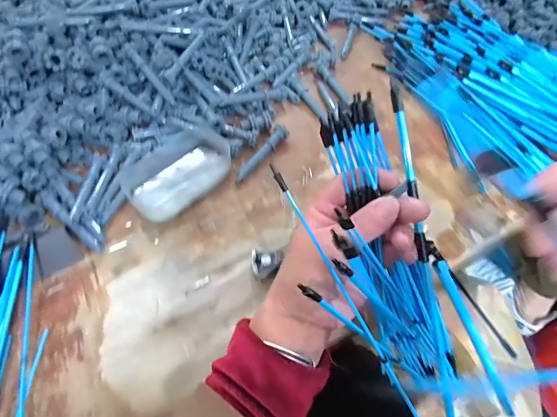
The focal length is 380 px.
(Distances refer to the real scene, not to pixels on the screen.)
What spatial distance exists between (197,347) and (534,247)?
0.268 meters

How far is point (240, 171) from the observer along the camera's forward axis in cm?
44.2

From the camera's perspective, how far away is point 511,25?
0.639 metres

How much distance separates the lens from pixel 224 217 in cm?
41.8

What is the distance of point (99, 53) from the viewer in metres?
0.469

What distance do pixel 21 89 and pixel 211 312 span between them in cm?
35.9

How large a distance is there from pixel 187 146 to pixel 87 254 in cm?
16.1

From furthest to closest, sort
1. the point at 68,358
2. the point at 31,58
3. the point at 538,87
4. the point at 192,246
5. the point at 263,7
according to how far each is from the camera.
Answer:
the point at 263,7, the point at 538,87, the point at 31,58, the point at 192,246, the point at 68,358

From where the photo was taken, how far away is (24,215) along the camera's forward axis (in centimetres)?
38.9

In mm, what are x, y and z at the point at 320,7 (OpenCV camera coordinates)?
(71, -343, 651)

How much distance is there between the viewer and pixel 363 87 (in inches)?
21.35

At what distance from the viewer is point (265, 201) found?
1.412 feet

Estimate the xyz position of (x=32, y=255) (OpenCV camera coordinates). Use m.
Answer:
(-0.232, 0.044, 0.360)

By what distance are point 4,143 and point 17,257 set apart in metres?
0.134

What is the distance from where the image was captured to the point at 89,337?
1.118ft

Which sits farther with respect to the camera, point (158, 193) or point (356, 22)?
point (356, 22)

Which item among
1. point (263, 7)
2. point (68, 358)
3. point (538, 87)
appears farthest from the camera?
point (263, 7)

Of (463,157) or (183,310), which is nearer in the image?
(183,310)

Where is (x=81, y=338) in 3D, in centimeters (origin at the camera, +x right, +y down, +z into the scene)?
(-17.6, 11.6, 34.0)

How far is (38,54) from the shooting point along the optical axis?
45.0 cm

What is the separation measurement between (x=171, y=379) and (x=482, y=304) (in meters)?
0.789

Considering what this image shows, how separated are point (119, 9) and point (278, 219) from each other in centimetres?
37.6

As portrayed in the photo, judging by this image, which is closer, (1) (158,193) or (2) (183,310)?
(2) (183,310)
